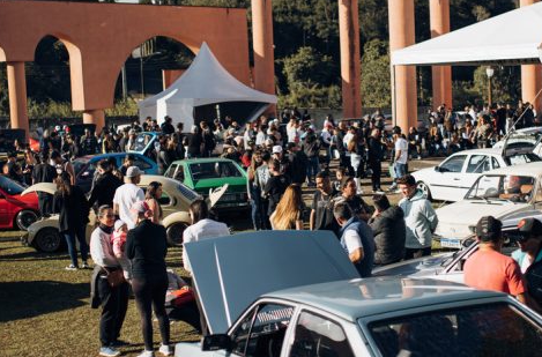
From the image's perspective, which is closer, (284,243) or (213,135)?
(284,243)

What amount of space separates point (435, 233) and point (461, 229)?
420 mm

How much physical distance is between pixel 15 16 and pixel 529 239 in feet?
117

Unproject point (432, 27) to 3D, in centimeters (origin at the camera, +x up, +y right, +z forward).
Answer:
(663, 709, 3821)

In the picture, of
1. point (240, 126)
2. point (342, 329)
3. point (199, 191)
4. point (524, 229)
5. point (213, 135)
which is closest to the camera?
point (342, 329)

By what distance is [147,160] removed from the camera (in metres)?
22.7

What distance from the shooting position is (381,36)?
61872 millimetres

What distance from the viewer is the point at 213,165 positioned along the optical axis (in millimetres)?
19434

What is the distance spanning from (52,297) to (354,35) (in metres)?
30.8

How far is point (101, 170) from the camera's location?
15270 mm

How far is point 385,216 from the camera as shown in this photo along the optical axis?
10127mm

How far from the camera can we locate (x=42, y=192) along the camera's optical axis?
1884 cm

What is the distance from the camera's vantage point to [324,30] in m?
59.5

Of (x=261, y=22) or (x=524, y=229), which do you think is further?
(x=261, y=22)

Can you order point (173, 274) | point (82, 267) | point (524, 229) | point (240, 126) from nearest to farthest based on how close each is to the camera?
point (524, 229) < point (173, 274) < point (82, 267) < point (240, 126)

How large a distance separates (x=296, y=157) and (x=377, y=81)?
33.2 m

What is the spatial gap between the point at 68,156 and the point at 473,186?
1665 centimetres

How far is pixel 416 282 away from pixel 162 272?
397 cm

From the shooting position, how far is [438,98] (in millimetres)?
39919

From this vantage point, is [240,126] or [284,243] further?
[240,126]

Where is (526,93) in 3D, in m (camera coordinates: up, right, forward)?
(3.38, 10.09, 34.27)

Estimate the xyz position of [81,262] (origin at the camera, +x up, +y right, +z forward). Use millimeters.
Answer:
(-1485, -3326, 15688)

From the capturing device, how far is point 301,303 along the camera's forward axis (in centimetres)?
550
